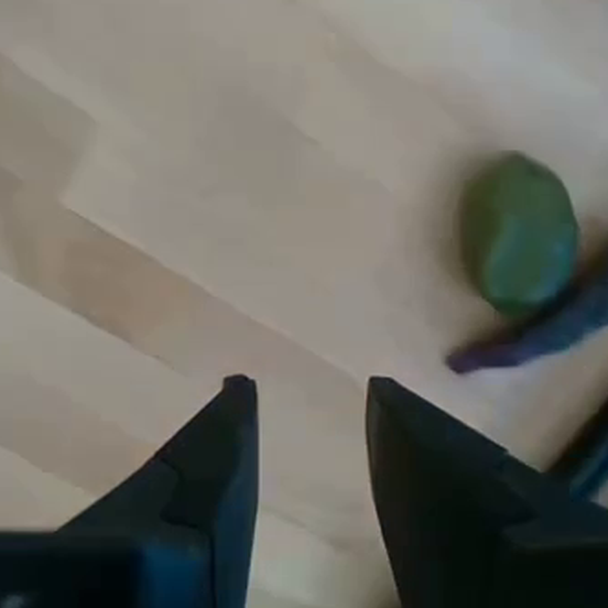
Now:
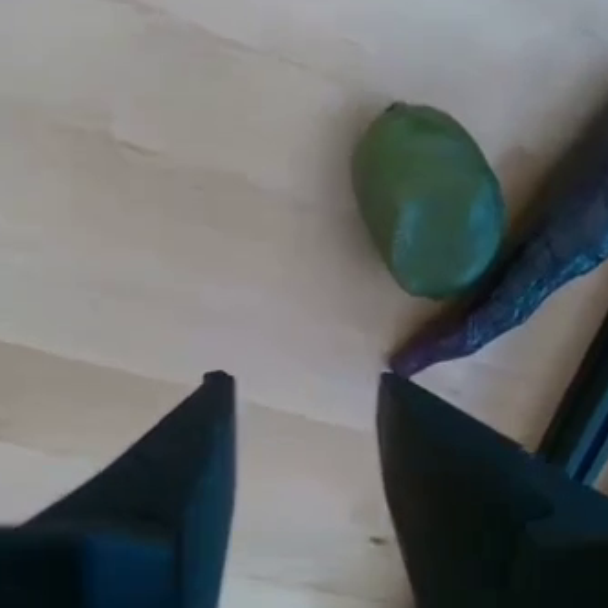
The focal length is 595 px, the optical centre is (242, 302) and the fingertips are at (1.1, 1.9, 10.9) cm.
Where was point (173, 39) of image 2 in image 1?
[357, 64]
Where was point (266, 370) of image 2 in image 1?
[348, 340]
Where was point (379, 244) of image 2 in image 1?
[468, 257]
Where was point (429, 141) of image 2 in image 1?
[537, 186]
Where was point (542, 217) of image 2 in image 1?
[607, 266]
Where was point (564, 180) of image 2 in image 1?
out of view
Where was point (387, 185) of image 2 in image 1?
[495, 210]
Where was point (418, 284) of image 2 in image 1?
[498, 290]
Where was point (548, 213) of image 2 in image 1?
out of view
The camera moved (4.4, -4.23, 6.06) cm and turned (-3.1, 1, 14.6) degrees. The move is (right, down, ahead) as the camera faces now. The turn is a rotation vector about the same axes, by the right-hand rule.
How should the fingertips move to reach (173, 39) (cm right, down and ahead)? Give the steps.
Match in image 1: (357, 64)
Lens distortion: small
Corrected for the turn = (357, 64) rotated by (3.1, -1, -14.6) degrees = (280, 6)
Shift in x = 280 - 173 = 107 px
Pixels from centre = 280 - 242 = 38 px
Depth = (focal length * move right - pixels from centre * move ahead) / shift = (595 * 4.4 - 38 * 6.06) / 107 = (2618 - 230.28) / 107 = 2387.72 / 107 = 22.3 cm
Right of the camera = (x - centre x) * depth / focal length = (173 - 242) * 22.3 / 595 = -2.6 cm
Down from the camera = (y - centre y) * depth / focal length = (39 - 302) * 22.3 / 595 = -9.9 cm
From the fingertips = (right, down, depth) - fingertips = (-2.6, -9.9, 22.3) - (1.1, 1.9, 10.9) = (-3.7, -11.8, 11.4) cm
Would the fingertips close on that exact spot? no
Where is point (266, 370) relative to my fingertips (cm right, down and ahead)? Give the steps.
Match in image 1: (348, 340)
Lens distortion: small
Corrected for the turn = (348, 340) rotated by (3.1, -1, -14.6) degrees = (339, 282)
Shift in y = 282 - 370 = -88 px
Pixels from centre = 282 - 302 = -20 px
Depth = (focal length * move down - pixels from centre * move ahead) / shift = (595 * (-4.23) - (-20) * 6.06) / (-88) = (-2516.85 - (-121.2)) / (-88) = -2395.65 / (-88) = 27.2 cm
Right of the camera = (x - centre x) * depth / focal length = (266 - 242) * 27.2 / 595 = 1.1 cm
Down from the camera = (y - centre y) * depth / focal length = (370 - 302) * 27.2 / 595 = 3.1 cm
From the fingertips = (right, down, depth) - fingertips = (1.1, 3.1, 27.2) - (1.1, 1.9, 10.9) = (0.0, 1.2, 16.3) cm
Would the fingertips close on that exact spot? no
